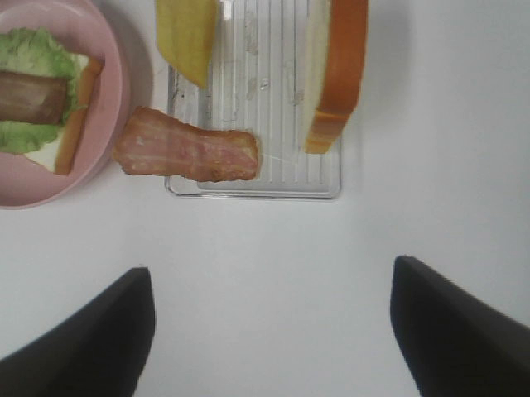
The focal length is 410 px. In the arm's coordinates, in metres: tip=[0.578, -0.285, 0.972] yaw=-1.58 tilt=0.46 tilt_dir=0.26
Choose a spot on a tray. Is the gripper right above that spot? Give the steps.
Tray: pixel (252, 94)
Going straight down, the gripper lands at: (293, 241)
Offset right in the picture ≈ -0.034 m
Offset up in the picture ≈ 0.123 m
Picture right, in the arm's axes = (cos(yaw), sin(yaw)) = (cos(-1.58), sin(-1.58)) = (-0.009, -1.000)
Picture up, in the arm's axes = (-sin(yaw), cos(yaw)) = (1.000, -0.009)
Move = offset right × picture right + offset up × picture up = -0.034 × (-0.009, -1.000) + 0.123 × (1.000, -0.009) = (0.123, 0.033) m
New position = tip + move = (0.578, -0.285) + (0.123, 0.033) = (0.701, -0.252) m
Distance to move = √(0.123² + 0.033²) = 0.127 m
Lined up (within 0.02 m)? 0.127 ≥ 0.02, so no
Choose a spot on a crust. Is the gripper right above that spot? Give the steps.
Crust: pixel (349, 20)
Going straight down, the gripper lands at: (293, 241)
Offset right in the picture ≈ 0.034 m
Offset up in the picture ≈ 0.121 m
Picture right, in the arm's axes = (cos(yaw), sin(yaw)) = (cos(-1.58), sin(-1.58)) = (-0.009, -1.000)
Picture up, in the arm's axes = (-sin(yaw), cos(yaw)) = (1.000, -0.009)
Move = offset right × picture right + offset up × picture up = 0.034 × (-0.009, -1.000) + 0.121 × (1.000, -0.009) = (0.121, -0.035) m
New position = tip + move = (0.578, -0.285) + (0.121, -0.035) = (0.699, -0.320) m
Distance to move = √(0.121² + (-0.035)²) = 0.126 m
Lined up (within 0.02 m)? 0.126 ≥ 0.02, so no
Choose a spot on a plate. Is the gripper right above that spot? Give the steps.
Plate: pixel (76, 22)
Going straight down, the gripper lands at: (293, 241)
Offset right in the picture ≈ -0.192 m
Offset up in the picture ≈ 0.192 m
Picture right, in the arm's axes = (cos(yaw), sin(yaw)) = (cos(-1.58), sin(-1.58)) = (-0.009, -1.000)
Picture up, in the arm's axes = (-sin(yaw), cos(yaw)) = (1.000, -0.009)
Move = offset right × picture right + offset up × picture up = -0.192 × (-0.009, -1.000) + 0.192 × (1.000, -0.009) = (0.194, 0.190) m
New position = tip + move = (0.578, -0.285) + (0.194, 0.190) = (0.772, -0.095) m
Distance to move = √(0.194² + 0.190²) = 0.272 m
Lined up (within 0.02 m)? 0.272 ≥ 0.02, so no
